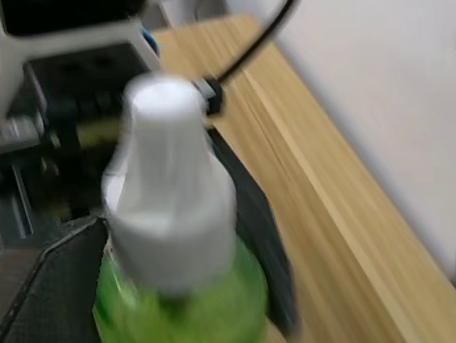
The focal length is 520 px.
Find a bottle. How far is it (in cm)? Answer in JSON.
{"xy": [181, 304], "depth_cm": 11.4}
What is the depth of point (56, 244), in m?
0.080
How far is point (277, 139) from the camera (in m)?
0.491
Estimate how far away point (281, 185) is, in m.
0.452
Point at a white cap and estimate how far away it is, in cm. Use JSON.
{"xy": [169, 194], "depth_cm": 9.8}
